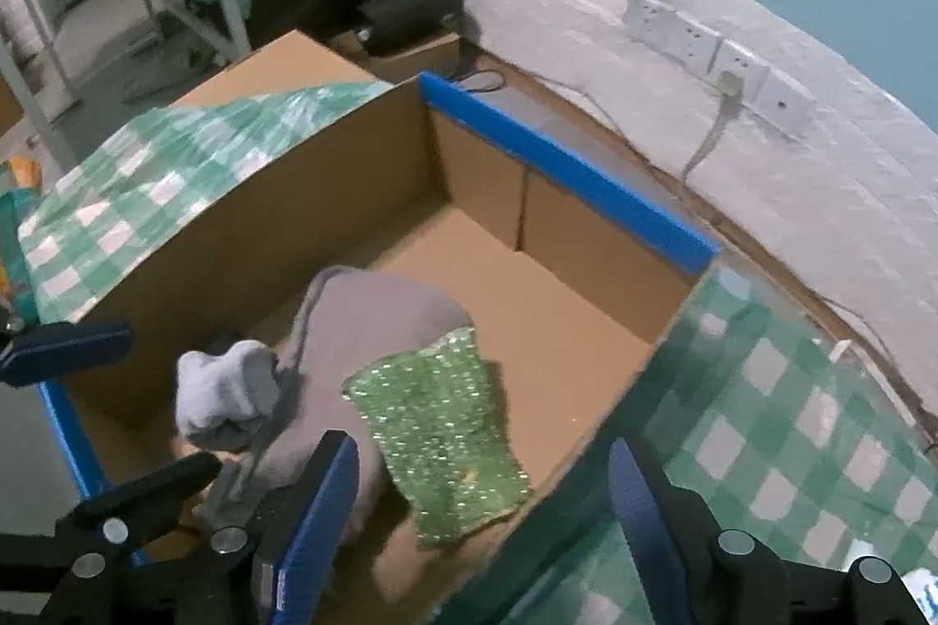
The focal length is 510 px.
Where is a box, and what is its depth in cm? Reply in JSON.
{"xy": [567, 267], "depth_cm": 33.7}
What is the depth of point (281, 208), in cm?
29.0
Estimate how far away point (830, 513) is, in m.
0.27
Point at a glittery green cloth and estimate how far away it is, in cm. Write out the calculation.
Pixel: (430, 408)
Opposite edges: (403, 351), (489, 521)
Span in the image = √((489 − 403)² + (521 − 351)²) = 191 px
True span ≈ 10.4 cm
Depth = focal length × true span ÷ span in the image = 510 × 10.4 ÷ 191 = 27.8 cm
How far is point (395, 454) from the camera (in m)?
0.25
